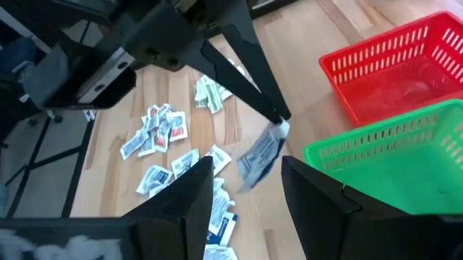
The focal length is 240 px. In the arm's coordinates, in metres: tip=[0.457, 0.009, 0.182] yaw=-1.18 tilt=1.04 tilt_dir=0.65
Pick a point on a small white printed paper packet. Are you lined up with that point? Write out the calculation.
Small white printed paper packet: pixel (221, 157)
Going straight down, the gripper lands at: (259, 178)
Gap right in the picture ≈ -0.100 m
Gap up in the picture ≈ 0.117 m
Picture right, in the arm's axes = (cos(yaw), sin(yaw)) = (cos(-1.18), sin(-1.18)) = (0.381, -0.925)
Picture up, in the arm's axes = (-sin(yaw), cos(yaw)) = (0.925, 0.381)
Move = gap right · picture right + gap up · picture up = -0.100 · (0.381, -0.925) + 0.117 · (0.925, 0.381) = (0.070, 0.137) m
New position = tip + move = (0.457, 0.009) + (0.070, 0.137) = (0.527, 0.146) m
Length of the move = √(0.070² + 0.137²) = 0.154 m
Lined up (within 0.02 m)? 0.154 ≥ 0.02, so no
